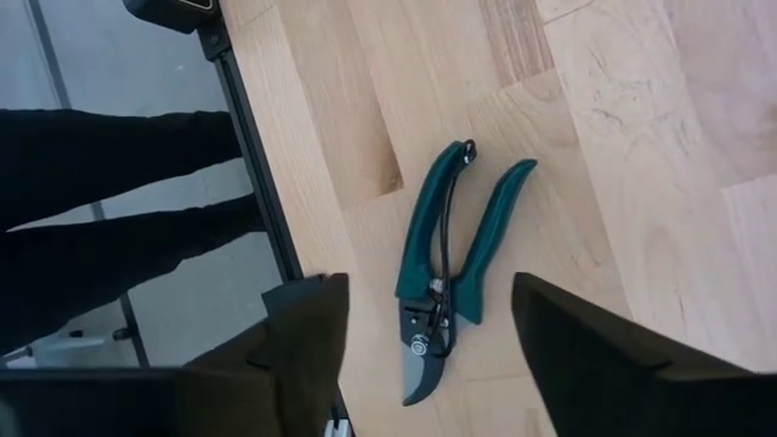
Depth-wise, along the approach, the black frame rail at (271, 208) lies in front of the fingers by seventeen centimetres.
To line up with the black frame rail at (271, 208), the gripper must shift left.
